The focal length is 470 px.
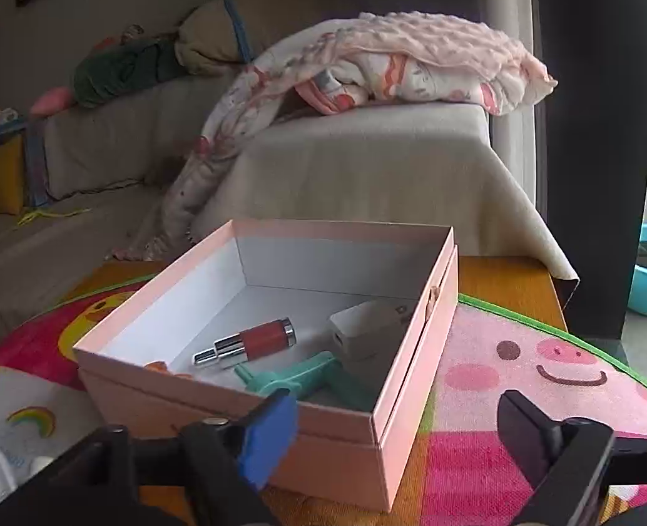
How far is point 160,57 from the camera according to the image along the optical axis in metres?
1.10

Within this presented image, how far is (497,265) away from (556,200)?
0.58 metres

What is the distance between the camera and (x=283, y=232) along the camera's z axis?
39.3cm

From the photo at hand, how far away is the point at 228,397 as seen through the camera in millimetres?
210

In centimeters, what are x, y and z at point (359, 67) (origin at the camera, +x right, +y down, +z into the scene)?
(3.2, -20.2, 45.3)

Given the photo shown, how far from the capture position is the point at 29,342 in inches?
15.71

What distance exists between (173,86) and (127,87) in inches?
5.54

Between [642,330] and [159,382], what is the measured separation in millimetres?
1283

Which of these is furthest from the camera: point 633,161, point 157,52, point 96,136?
point 96,136

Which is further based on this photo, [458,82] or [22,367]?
[458,82]

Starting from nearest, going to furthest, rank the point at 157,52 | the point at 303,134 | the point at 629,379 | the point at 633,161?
the point at 629,379 < the point at 303,134 < the point at 633,161 < the point at 157,52

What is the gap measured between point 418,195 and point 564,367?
22.2 cm

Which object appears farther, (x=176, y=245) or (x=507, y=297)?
(x=176, y=245)

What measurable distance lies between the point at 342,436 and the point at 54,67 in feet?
5.91

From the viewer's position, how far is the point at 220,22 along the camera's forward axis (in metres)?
1.02

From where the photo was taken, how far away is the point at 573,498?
0.06 m

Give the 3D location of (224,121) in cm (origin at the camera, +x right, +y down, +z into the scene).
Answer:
(-12.9, -17.8, 56.7)

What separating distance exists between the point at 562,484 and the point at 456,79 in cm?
47.9

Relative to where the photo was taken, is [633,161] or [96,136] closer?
[633,161]

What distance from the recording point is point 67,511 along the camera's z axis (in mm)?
56

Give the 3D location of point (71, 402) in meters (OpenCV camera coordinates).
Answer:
(-0.201, 0.104, 0.315)

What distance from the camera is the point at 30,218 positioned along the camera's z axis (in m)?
1.17

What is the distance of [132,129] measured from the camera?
1.22 m
